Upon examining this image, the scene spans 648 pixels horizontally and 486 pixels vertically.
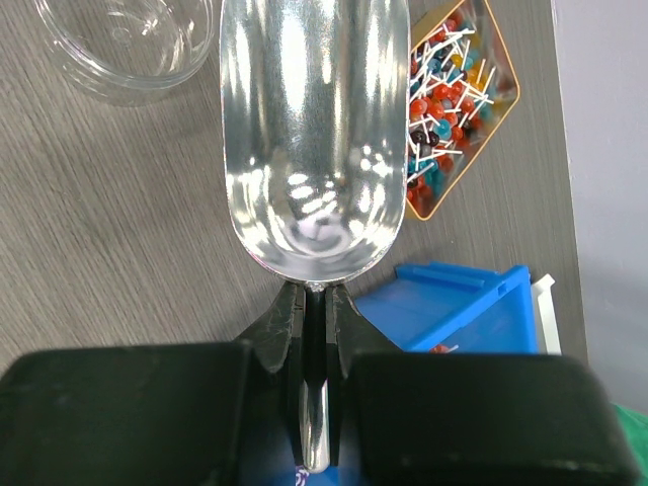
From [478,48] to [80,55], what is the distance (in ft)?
1.155

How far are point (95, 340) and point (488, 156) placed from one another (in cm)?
42.1

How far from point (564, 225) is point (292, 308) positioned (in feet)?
1.885

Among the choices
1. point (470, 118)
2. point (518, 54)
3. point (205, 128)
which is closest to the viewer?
point (205, 128)

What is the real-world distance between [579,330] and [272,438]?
700 millimetres

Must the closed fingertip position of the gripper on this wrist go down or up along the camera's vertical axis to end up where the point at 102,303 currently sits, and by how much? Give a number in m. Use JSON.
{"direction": "down", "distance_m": 0.020}

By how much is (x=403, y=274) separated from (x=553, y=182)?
308 millimetres

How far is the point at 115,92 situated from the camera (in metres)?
0.242

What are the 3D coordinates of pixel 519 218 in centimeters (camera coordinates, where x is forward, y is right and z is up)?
(49.8, 24.5, 3.1)

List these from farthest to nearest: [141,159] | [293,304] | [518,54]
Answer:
[518,54], [141,159], [293,304]

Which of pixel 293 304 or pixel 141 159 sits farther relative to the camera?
pixel 141 159

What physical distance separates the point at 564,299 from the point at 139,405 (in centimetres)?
66.7

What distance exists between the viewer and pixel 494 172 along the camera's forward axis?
0.460 m

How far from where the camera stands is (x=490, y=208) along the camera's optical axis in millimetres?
462

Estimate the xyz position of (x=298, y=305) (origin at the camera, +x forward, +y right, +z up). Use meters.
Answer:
(0.114, -0.008, -0.018)

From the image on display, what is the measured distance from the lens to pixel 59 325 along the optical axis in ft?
0.773

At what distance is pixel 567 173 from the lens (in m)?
0.556

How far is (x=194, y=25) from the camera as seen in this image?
0.264 m

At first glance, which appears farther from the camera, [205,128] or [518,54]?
[518,54]

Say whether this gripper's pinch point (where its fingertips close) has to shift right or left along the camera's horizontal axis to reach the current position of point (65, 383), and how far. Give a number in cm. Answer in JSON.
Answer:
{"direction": "left", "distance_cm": 1.9}

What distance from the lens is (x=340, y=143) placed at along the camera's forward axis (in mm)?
121

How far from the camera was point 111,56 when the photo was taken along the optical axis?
0.782 feet

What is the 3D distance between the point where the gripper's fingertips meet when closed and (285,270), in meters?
0.028

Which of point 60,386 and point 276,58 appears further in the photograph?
point 276,58

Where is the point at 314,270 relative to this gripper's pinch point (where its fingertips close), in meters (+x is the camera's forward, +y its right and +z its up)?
(-0.025, -0.001, 0.009)

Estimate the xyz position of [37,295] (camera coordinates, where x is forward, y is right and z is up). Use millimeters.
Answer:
(229, -168, -31)

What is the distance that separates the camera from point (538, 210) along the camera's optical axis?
1.707 ft
